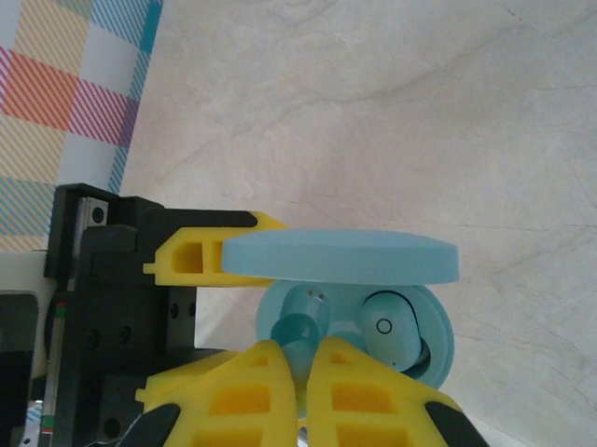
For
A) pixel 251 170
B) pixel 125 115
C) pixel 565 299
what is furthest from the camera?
pixel 125 115

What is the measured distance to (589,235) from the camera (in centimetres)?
28.4

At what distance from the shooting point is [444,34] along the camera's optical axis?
35.3 centimetres

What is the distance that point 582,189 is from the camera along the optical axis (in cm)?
28.8

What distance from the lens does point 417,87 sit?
14.33 inches

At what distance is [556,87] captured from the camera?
11.91 inches

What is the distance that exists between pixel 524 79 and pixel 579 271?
167 mm

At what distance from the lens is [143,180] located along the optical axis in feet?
1.921

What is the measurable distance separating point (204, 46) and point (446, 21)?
0.337 metres

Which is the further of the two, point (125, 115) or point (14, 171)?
point (125, 115)

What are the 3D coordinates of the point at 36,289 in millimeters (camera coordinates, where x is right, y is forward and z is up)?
(-87, 122, -22)

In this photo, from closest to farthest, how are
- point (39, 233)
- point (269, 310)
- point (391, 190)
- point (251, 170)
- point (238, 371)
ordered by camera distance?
1. point (238, 371)
2. point (269, 310)
3. point (391, 190)
4. point (251, 170)
5. point (39, 233)

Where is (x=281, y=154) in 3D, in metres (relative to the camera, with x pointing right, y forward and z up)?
(-0.016, 0.446, 0.086)

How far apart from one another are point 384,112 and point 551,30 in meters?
0.151

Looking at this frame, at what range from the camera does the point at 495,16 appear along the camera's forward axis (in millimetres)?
330

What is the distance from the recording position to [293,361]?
8.0 cm

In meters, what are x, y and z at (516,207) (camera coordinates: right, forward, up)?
(0.190, 0.312, 0.015)

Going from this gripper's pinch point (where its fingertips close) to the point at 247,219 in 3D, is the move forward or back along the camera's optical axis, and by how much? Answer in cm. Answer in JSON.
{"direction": "forward", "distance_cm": 3.2}

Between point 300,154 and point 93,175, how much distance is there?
0.411m

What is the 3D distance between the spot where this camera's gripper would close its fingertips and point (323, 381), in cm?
2.4

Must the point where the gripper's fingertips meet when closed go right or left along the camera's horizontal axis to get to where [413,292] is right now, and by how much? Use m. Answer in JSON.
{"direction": "right", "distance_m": 0.031}

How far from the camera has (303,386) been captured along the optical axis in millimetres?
83

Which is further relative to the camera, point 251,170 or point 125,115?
point 125,115

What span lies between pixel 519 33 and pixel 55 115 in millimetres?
617

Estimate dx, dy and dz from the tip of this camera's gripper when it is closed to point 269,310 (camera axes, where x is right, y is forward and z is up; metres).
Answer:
(-0.009, 0.024, 0.008)

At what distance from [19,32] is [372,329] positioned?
63.7 cm
